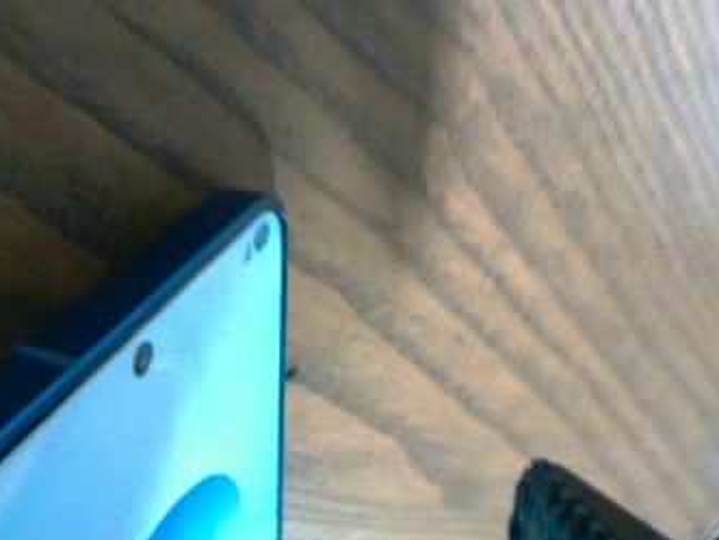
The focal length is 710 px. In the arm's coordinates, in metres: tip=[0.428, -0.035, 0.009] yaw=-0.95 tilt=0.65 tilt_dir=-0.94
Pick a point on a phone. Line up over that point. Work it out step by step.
Phone: pixel (61, 515)
Where the gripper would land: (236, 468)
Gap right in the image ≈ -0.028 m
Gap up in the image ≈ 0.018 m (as if seen from straight overhead; perspective puts the point's pixel below the landing spot)
Image right, in the arm's axes = (cos(yaw), sin(yaw)) = (cos(-0.95), sin(-0.95)) = (0.582, -0.813)
Image up, in the arm's axes = (-sin(yaw), cos(yaw)) = (0.813, 0.582)
Move = gap right · image right + gap up · image up = -0.028 · (0.582, -0.813) + 0.018 · (0.813, 0.582) = (-0.002, 0.033) m
Target = tip + move = (0.428, -0.035) + (-0.002, 0.033) = (0.426, -0.002) m
Distance to move = √((-0.002)² + 0.033²) = 0.033 m
Lined up already (within 0.02 m)? 0.033 ≥ 0.02, so no
